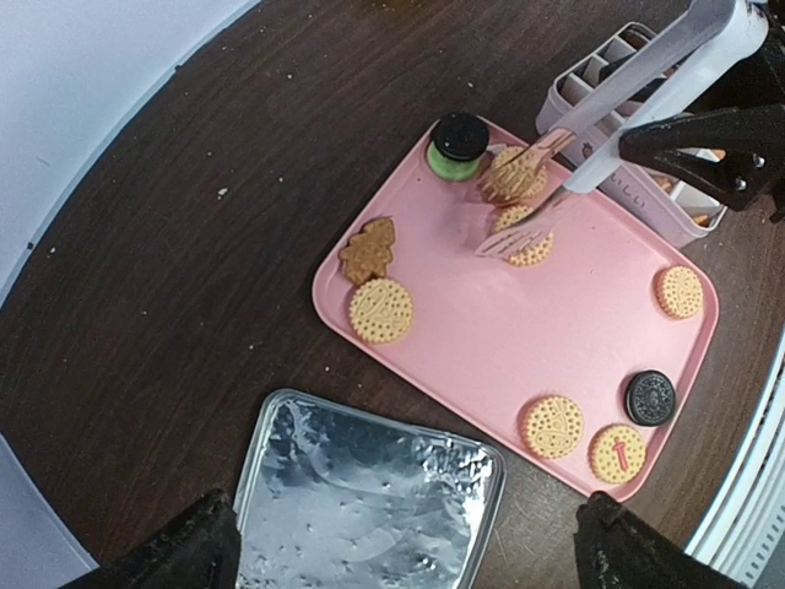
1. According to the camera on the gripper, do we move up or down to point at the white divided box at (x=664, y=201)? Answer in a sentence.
The gripper, to aim squarely at the white divided box at (x=664, y=201), must move in the image up.
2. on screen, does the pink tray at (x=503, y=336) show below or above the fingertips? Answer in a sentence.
The pink tray at (x=503, y=336) appears above the fingertips in the picture.
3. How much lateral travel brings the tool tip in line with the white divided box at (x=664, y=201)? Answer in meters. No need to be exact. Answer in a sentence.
With respect to the gripper tips, the lateral displacement of the white divided box at (x=664, y=201) is 0.20 m right.
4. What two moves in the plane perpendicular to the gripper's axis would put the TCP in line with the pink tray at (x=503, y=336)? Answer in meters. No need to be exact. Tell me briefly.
You'd move 0.07 m right and 0.06 m down.
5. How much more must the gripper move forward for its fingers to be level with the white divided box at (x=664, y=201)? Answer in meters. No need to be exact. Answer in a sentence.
The remaining forward travel before the fingers are even with the white divided box at (x=664, y=201) is 0.23 m.
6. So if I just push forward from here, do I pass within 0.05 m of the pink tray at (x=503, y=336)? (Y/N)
N
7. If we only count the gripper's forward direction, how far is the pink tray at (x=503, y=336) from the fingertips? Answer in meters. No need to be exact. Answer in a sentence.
Counting only the direction the gripper points, the pink tray at (x=503, y=336) is ahead of the jaw tips by 0.21 m.
